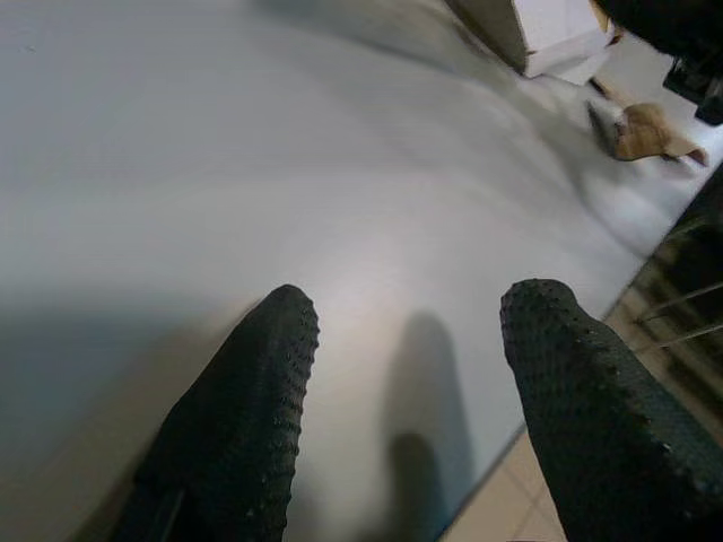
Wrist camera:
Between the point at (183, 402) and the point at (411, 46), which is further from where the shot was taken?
The point at (411, 46).

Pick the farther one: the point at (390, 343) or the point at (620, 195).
The point at (620, 195).

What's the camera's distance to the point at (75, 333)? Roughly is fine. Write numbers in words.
Eighty-six millimetres.

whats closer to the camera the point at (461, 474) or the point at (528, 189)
The point at (461, 474).

